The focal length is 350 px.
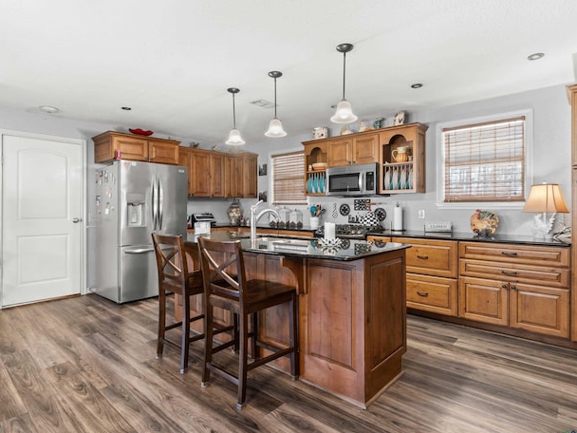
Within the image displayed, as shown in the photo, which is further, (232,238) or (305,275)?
(232,238)

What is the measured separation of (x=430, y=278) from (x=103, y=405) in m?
3.16

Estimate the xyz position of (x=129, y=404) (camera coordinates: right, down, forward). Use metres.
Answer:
(-0.99, 1.18, 2.17)

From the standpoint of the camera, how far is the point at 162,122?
509 cm

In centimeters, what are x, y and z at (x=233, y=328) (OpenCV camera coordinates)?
(-45, 91, 285)

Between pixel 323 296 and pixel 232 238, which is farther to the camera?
pixel 232 238

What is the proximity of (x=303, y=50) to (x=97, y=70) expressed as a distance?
188 cm

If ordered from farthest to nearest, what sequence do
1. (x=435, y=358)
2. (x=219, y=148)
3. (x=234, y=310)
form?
(x=219, y=148) > (x=435, y=358) > (x=234, y=310)

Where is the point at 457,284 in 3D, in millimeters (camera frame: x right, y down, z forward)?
(1743, 699, 3566)

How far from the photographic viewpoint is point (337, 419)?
2008mm

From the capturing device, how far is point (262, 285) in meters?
2.51

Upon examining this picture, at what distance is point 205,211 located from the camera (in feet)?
21.1

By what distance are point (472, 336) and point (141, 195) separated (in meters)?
4.21

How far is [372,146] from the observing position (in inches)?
182

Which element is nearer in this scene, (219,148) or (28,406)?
(28,406)

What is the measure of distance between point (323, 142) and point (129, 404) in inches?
158

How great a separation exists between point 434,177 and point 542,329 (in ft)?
6.73

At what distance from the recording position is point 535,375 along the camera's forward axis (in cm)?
251

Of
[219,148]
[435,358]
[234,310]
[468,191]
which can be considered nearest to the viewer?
[234,310]

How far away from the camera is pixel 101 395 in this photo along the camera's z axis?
7.51 feet

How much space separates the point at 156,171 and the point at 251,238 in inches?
94.5

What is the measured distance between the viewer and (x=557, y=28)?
244 centimetres

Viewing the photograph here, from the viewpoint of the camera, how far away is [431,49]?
277 centimetres
